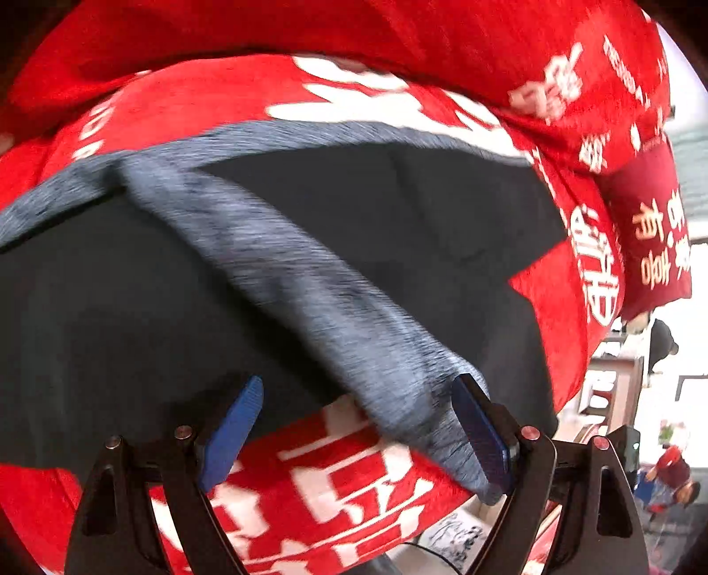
Is point 258,85 or point 429,87 the nearer one?
Point 258,85.
Is point 390,431 or point 294,147 the nearer one?
Point 390,431.
How far is point 337,154 from where the picture was taken?
6.3in.
Work out how far point 223,310 is from the camera's viewpoint.
4.6in.
Say the depth of point 268,452.
4.6in.
